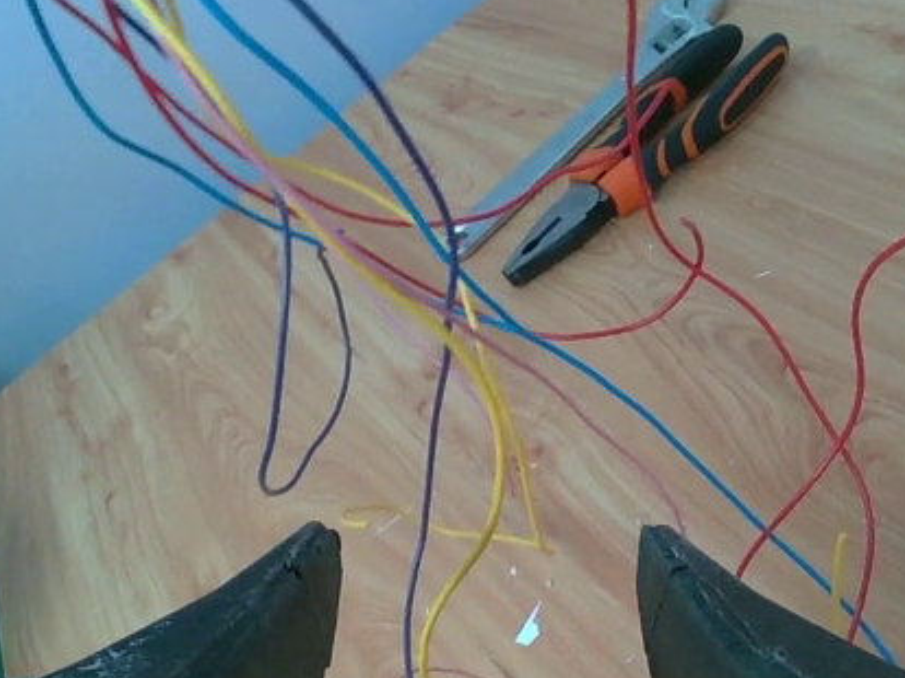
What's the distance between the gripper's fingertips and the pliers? Distance from the fingertips to the pliers: 33.4 cm.
